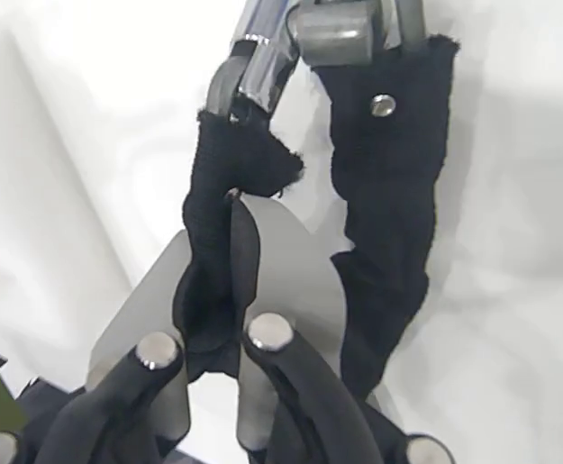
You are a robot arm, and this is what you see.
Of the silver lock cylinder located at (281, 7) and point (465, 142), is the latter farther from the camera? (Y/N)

Y.

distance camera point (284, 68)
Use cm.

10.6 centimetres.

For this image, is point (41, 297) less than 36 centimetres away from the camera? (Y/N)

Y.

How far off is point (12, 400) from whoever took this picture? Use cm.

68.9 centimetres.

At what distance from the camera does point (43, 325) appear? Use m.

0.216 metres.

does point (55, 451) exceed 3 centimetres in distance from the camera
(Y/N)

Y.

